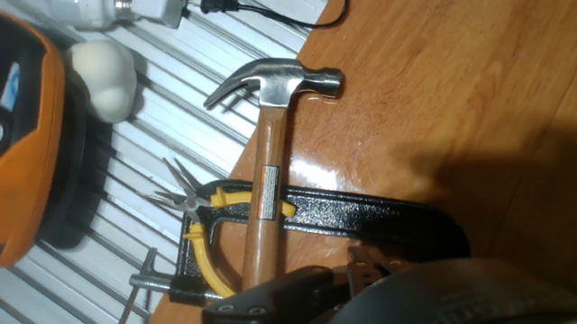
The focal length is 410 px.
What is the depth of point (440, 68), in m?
0.422
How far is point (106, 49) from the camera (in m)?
0.415
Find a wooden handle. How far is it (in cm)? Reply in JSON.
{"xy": [261, 250], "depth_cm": 39.5}
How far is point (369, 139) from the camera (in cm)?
43.0
